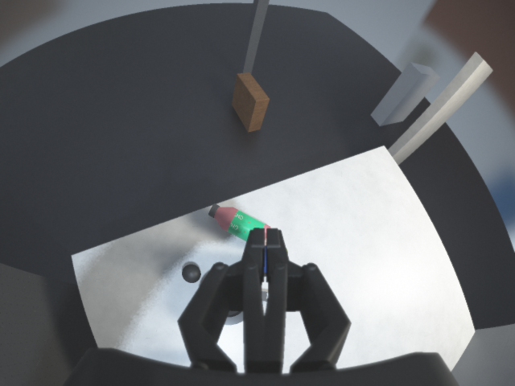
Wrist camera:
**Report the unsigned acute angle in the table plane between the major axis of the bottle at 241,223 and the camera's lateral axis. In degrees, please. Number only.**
25

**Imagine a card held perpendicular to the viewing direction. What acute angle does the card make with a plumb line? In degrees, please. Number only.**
61

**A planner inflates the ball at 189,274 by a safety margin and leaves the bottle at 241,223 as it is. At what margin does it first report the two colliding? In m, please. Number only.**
0.098

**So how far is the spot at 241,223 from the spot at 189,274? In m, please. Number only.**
0.150

